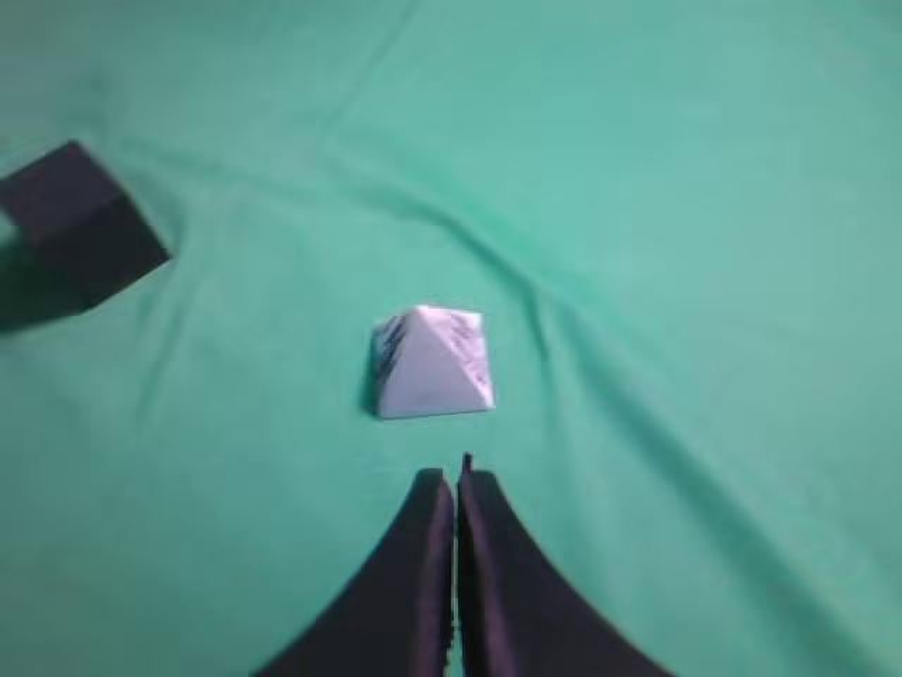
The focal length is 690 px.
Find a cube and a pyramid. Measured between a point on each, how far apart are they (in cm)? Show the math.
Cube: at (79, 220), depth ≈ 36.0 cm
Pyramid: at (430, 364), depth ≈ 34.4 cm
Offset across the image ≈ 19.6 cm
Depth offset = 36.0 - 34.4 = 1.6 cm
Straight-line distance = √(offset across the image² + depth offset²) = √(19.6² + 1.6²) = 19.7 cm
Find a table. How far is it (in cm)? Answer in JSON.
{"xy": [664, 284], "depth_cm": 39.8}
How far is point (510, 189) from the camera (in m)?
0.448
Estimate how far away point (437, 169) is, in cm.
46.3
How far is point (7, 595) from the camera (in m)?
0.313
